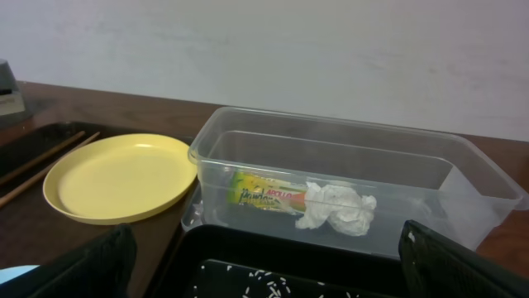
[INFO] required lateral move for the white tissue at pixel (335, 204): right
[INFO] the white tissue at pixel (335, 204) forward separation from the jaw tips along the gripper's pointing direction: 142 mm
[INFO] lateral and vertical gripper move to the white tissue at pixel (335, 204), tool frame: right by 70 mm, down by 86 mm
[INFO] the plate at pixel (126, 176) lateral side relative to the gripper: left
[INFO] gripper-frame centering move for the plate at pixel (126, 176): left by 189 mm, down by 118 mm
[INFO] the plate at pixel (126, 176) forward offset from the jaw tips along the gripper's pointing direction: 245 mm
